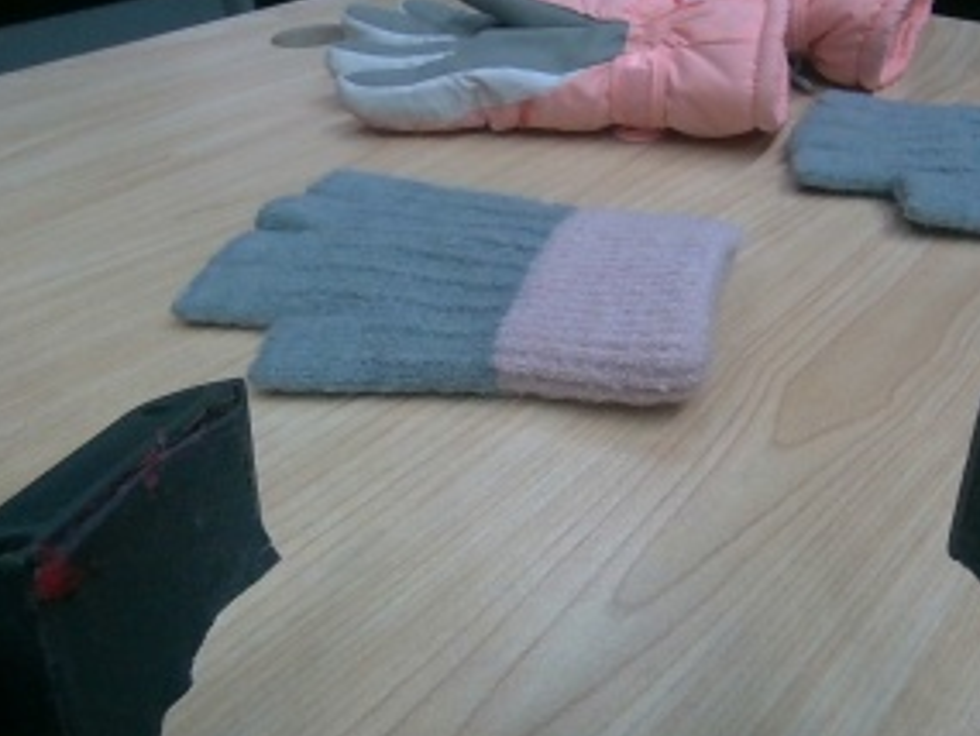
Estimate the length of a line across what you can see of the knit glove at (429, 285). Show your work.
Physical span ≈ 15.4 cm
Edges: (198, 277), (717, 297)
Apparent span = √((717 - 198)² + (297 - 277)²) = 519 px
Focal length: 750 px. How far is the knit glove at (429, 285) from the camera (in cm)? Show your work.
Distance = focal length × physical span / apparent span = 750 × 15.4 / 519 = 22.3 cm
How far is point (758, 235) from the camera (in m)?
0.25
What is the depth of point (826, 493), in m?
0.16
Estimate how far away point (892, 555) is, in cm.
15.1
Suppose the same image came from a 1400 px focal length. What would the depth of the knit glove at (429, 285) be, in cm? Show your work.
Distance = focal length × physical span / apparent span = 1400 × 15.4 / 519 = 41.5 cm
